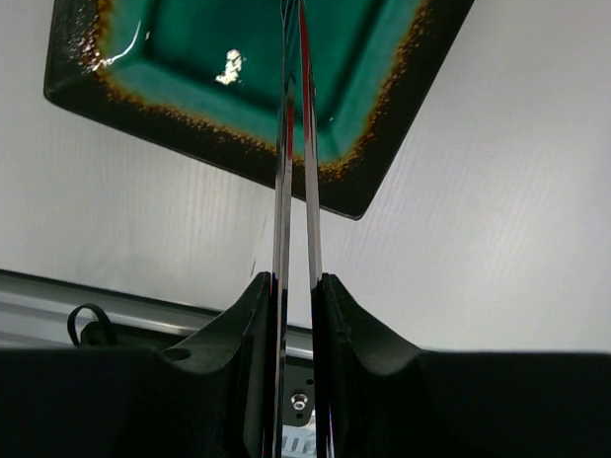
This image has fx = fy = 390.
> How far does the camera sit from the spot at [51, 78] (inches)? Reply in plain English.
From the lens, the spot at [51, 78] is about 8.5 inches away.
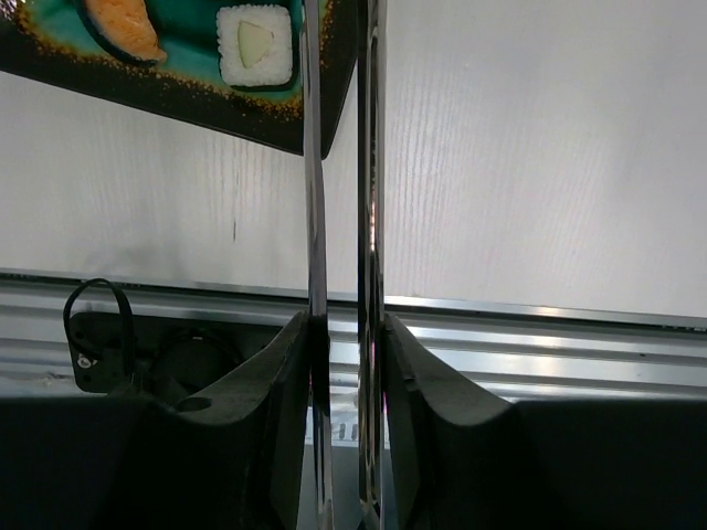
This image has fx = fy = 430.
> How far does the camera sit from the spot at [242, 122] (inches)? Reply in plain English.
From the lens, the spot at [242, 122] is about 10.2 inches away.
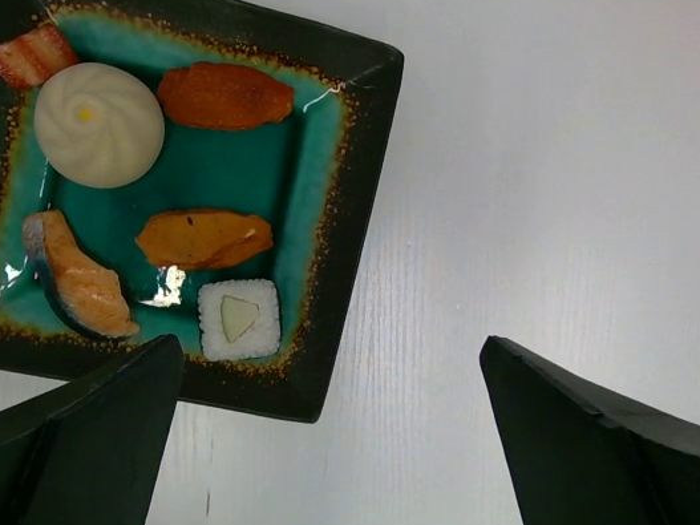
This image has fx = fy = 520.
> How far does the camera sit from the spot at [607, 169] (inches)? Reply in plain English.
From the lens, the spot at [607, 169] is about 12.5 inches away.
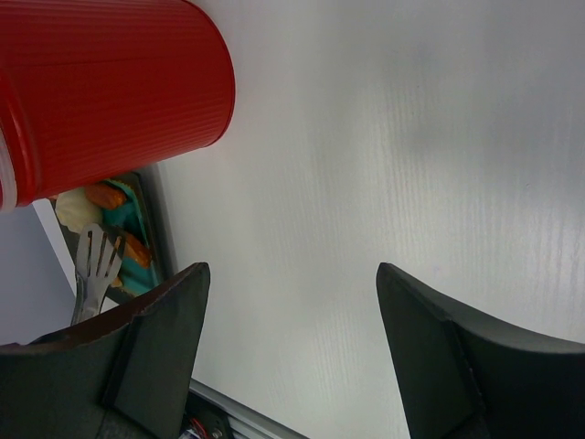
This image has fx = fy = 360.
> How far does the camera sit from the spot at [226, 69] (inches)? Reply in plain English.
From the lens, the spot at [226, 69] is about 9.3 inches away.
